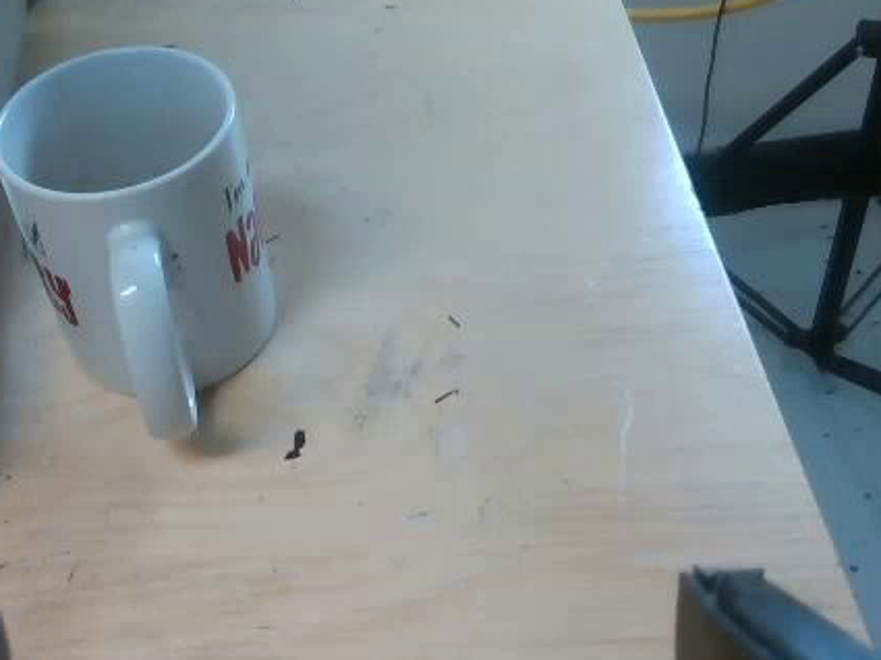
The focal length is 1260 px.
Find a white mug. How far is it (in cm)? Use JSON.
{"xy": [121, 150], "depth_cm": 45.8}
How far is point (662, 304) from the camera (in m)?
0.46
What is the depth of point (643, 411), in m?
0.43
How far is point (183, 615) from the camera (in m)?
0.40
